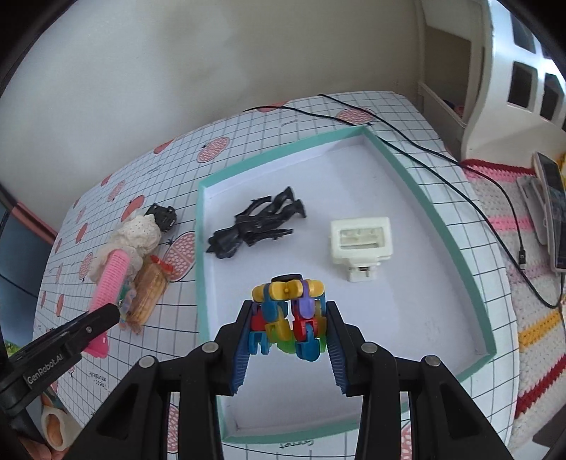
In this image, the depth of pixel [282, 344] is roughly 0.097 metres.
Along the optical axis, pixel [410, 122] lies beyond pixel [179, 314] by 0.051 metres.
Pixel [301, 388] is at a depth of 0.153 metres.
Measured in 3D, the distance from pixel [282, 344] to pixel [230, 77] is 0.541 metres.
